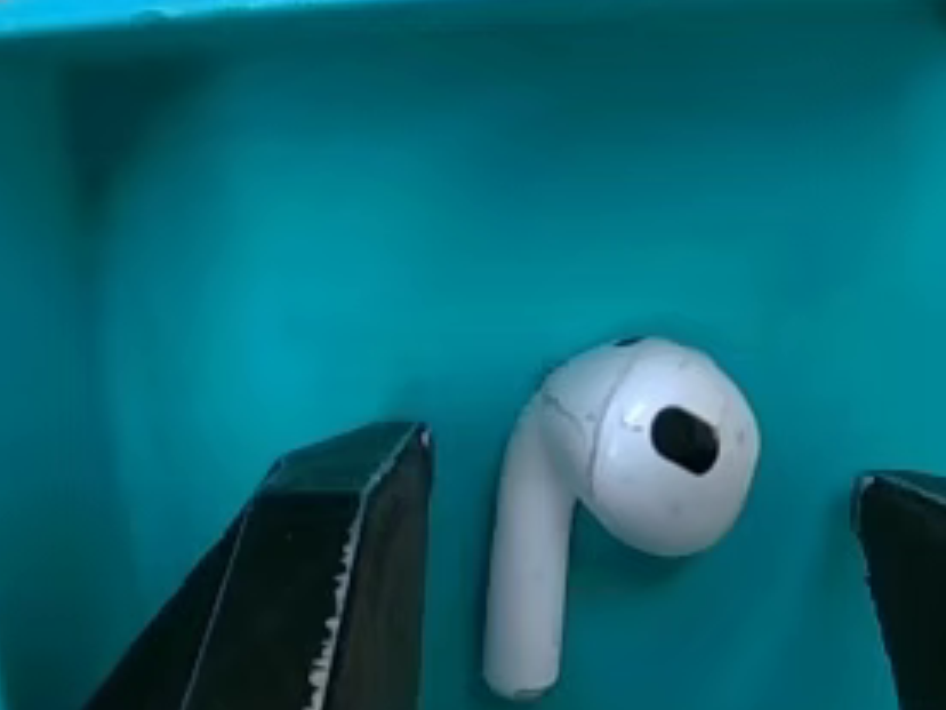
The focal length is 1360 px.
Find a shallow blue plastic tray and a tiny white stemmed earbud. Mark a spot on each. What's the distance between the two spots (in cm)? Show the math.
Shallow blue plastic tray: at (221, 217), depth: about 10.1 cm
Tiny white stemmed earbud: at (642, 437), depth: about 9.6 cm
Offset in the image plane: about 3.5 cm
Depth offset = 10.1 - 9.6 = 0.5 cm
Total distance = sqrt(offset in the image plane^2 + depth offset^2) = sqrt(3.5^2 + 0.5^2) = 3.5 cm
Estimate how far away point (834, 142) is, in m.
0.102
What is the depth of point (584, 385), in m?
0.098
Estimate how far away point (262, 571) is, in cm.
7.9
